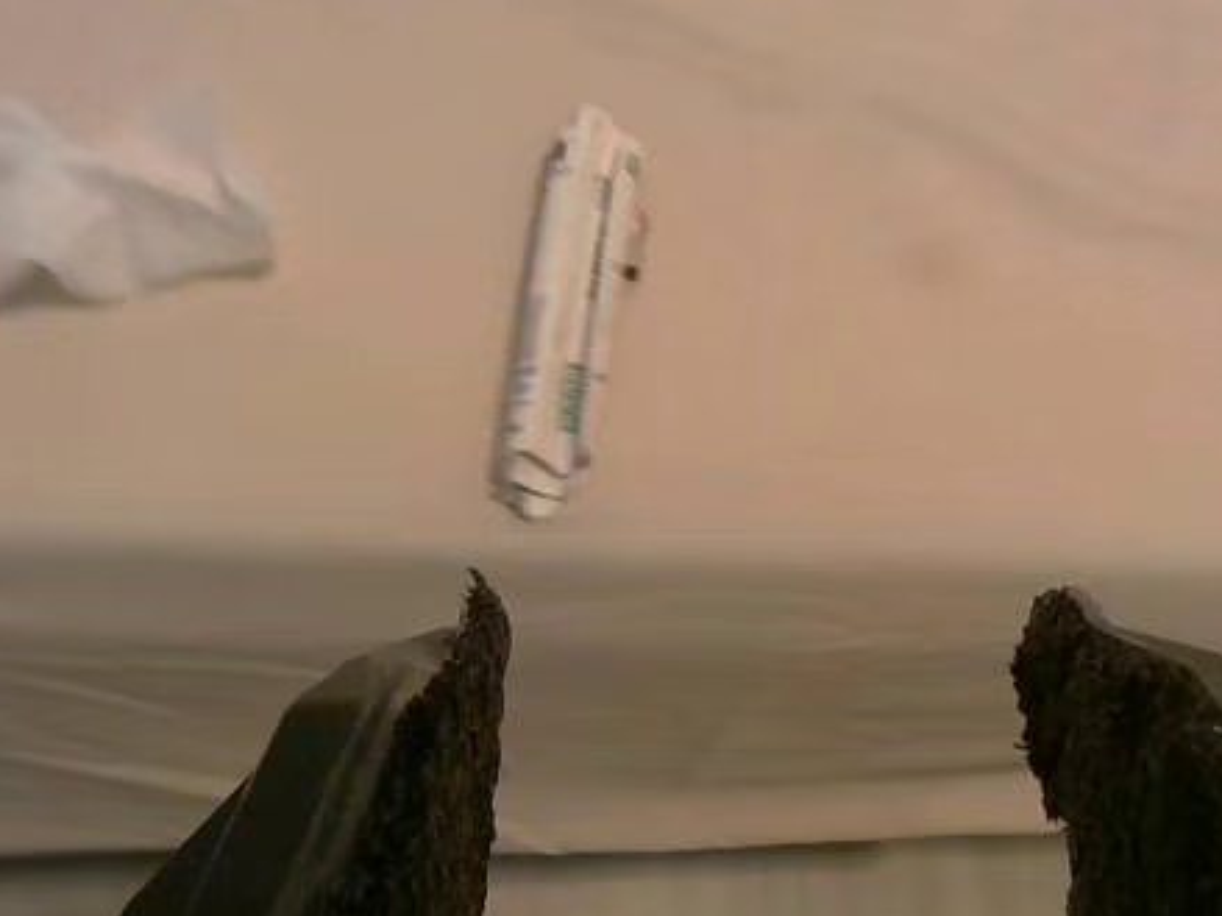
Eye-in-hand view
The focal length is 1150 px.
Question: Give me the width of the tube, please.
a: 15.7 centimetres
b: 9.2 centimetres
c: 3.1 centimetres
d: 5.4 centimetres
Answer: c

